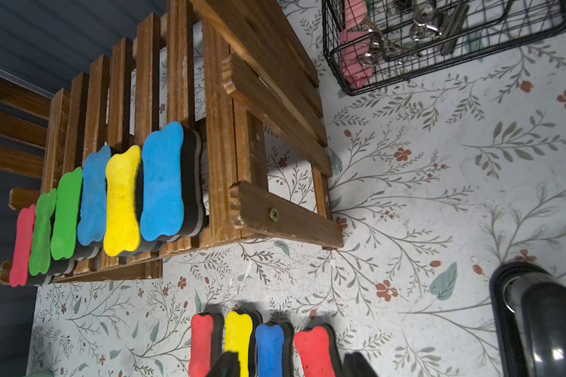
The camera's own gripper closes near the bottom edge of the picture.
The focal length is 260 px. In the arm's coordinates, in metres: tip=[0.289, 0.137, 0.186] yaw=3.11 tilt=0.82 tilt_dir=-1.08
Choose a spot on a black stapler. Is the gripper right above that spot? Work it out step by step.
Black stapler: pixel (548, 351)
Spot straight below the gripper: (382, 313)
Error right in the picture ≈ 0.102 m
Error up in the picture ≈ -0.008 m
Picture right, in the arm's axes = (cos(yaw), sin(yaw)) = (cos(3.11), sin(3.11)) = (-1.000, 0.032)
Picture up, in the arm's axes = (-sin(yaw), cos(yaw)) = (-0.032, -1.000)
Move = error right × picture right + error up × picture up = 0.102 × (-1.000, 0.032) + (-0.008) × (-0.032, -1.000) = (-0.102, 0.011) m
Goal = tip + move = (0.289, 0.137) + (-0.102, 0.011) = (0.187, 0.148) m
Distance to move = √((-0.102)² + 0.011²) = 0.103 m
Lined up (within 0.02 m)? 0.103 ≥ 0.02, so no
